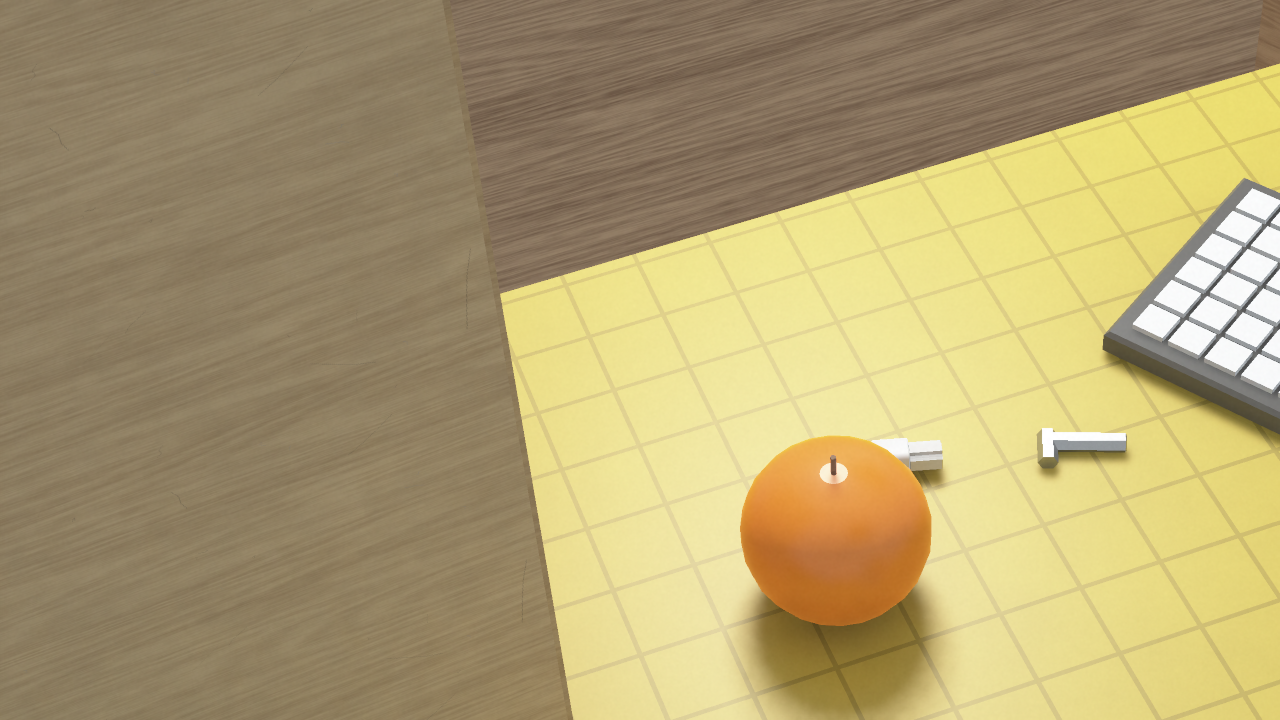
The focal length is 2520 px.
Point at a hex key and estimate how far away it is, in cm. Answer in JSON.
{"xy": [1075, 444], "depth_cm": 114.5}
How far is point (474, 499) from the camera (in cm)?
91.8
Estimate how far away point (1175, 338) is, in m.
1.170
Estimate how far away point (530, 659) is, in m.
0.995
